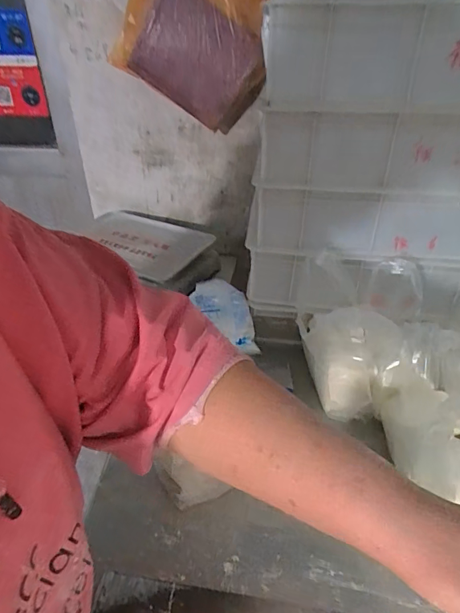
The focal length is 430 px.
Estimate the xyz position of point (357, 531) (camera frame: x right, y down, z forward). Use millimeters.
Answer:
(65, 115, 213)

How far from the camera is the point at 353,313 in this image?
642 mm

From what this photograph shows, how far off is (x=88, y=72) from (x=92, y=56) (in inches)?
1.62

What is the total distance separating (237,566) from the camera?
0.516 metres

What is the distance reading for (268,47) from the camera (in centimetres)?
66.7

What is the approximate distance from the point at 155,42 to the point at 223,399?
861mm

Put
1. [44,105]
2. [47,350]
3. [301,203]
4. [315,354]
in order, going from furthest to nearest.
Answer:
[44,105] > [301,203] > [315,354] > [47,350]

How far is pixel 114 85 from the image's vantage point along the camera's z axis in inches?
37.51

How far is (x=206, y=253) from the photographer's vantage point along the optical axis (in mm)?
1076

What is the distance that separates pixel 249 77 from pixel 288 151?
0.233 m

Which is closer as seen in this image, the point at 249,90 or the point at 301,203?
the point at 301,203

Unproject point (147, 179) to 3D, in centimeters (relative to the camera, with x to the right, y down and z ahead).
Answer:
(-21.9, -33.3, 115.0)

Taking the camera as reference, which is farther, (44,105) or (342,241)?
(44,105)

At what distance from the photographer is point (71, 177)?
1.267 meters

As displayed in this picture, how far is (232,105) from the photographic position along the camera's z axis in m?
0.973

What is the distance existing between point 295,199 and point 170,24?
44.0cm

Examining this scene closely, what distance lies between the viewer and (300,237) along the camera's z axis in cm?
76.1

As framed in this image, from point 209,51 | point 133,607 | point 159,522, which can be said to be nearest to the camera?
point 133,607

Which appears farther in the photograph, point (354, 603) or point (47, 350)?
point (354, 603)

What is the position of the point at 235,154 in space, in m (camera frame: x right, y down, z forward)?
(0.012, -0.375, 1.087)

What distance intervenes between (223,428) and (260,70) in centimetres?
76.5

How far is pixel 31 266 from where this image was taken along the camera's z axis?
0.244 metres

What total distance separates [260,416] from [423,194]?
1.908 feet
